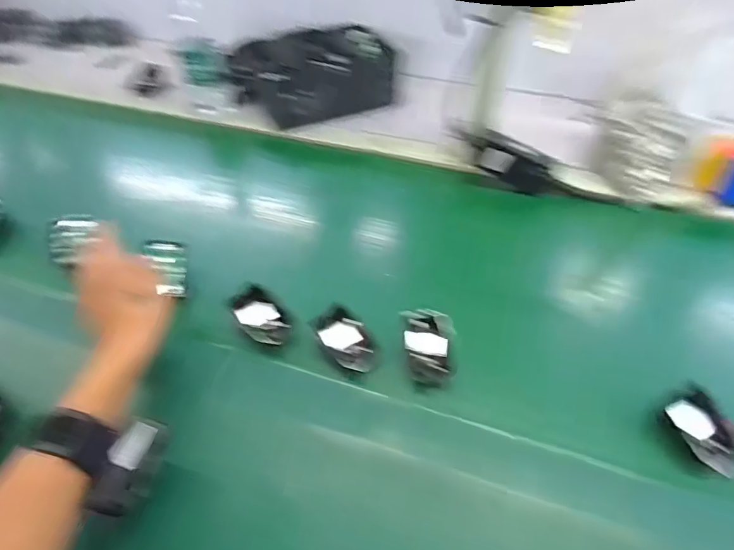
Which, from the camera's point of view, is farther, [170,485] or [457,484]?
[457,484]

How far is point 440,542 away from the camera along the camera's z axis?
475 mm

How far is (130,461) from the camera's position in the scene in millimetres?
348

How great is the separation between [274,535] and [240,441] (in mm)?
95

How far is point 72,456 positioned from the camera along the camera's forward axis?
338 millimetres

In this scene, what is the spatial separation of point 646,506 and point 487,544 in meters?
0.15

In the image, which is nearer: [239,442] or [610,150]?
[239,442]

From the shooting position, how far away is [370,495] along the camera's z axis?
489mm

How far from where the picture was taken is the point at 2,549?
294 millimetres

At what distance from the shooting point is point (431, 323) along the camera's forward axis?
18.80 inches

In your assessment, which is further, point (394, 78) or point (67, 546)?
point (394, 78)

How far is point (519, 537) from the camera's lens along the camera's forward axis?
0.46 meters

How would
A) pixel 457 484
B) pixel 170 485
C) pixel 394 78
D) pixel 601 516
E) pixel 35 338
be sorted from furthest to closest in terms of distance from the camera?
1. pixel 35 338
2. pixel 394 78
3. pixel 457 484
4. pixel 601 516
5. pixel 170 485

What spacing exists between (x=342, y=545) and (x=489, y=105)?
581mm

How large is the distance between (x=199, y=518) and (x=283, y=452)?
9.3cm

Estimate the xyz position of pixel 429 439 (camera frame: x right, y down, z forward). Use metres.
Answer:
(0.070, 0.183, 0.514)

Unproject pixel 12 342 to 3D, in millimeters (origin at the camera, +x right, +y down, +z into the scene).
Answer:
(-826, 158, 1076)

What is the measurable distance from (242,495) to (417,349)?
0.22 meters

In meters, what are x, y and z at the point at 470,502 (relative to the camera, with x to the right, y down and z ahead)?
(0.109, 0.240, 0.488)

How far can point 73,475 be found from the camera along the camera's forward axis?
0.34 m

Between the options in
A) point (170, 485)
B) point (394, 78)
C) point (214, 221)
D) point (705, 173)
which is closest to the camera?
point (170, 485)

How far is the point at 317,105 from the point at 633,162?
1.603ft

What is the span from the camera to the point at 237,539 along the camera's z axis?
1.391ft
